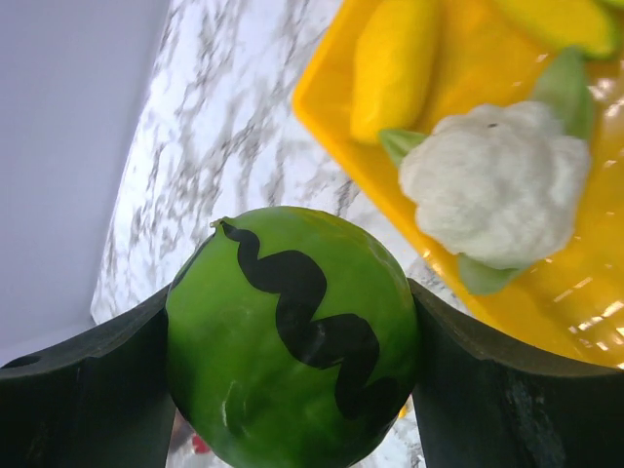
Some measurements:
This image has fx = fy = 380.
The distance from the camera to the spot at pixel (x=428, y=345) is 0.105 metres.
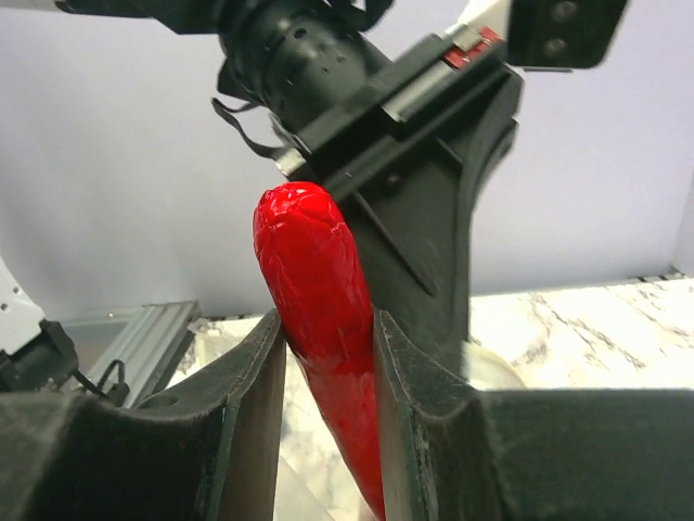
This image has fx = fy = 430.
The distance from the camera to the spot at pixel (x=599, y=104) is 0.541 metres.
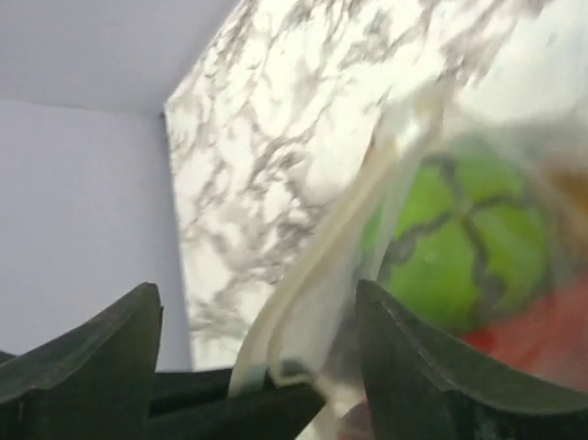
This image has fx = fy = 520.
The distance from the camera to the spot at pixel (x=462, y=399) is 0.067 metres.
